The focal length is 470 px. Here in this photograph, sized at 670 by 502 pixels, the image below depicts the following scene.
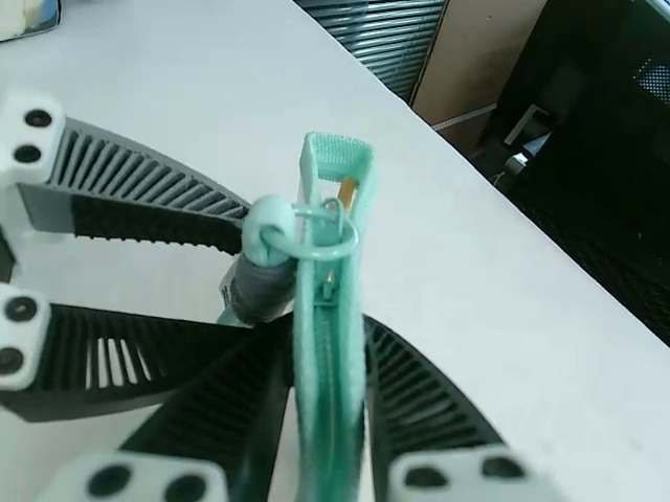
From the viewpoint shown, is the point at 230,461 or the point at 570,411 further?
the point at 570,411

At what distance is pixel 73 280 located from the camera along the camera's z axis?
29.2 cm

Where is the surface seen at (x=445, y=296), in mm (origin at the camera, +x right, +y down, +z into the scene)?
(77, 35, 360)

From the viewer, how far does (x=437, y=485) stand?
0.077 metres

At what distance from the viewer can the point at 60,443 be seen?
24.7 centimetres

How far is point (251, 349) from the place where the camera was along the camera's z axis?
11.4 centimetres

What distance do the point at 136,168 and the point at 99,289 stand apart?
0.185 meters

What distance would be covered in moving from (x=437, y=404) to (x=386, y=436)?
0.015m

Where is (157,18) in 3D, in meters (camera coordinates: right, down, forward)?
(-0.166, -0.207, 0.421)

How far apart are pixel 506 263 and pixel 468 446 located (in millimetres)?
327

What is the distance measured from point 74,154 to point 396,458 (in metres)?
0.117

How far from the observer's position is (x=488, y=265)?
1.272 ft

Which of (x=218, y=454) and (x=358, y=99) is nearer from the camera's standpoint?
(x=218, y=454)

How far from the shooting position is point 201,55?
0.412 metres

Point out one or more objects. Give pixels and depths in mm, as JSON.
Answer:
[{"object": "pouch", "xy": [330, 303], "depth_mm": 120}]

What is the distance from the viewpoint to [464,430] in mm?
91

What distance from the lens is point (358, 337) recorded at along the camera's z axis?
11.5 cm
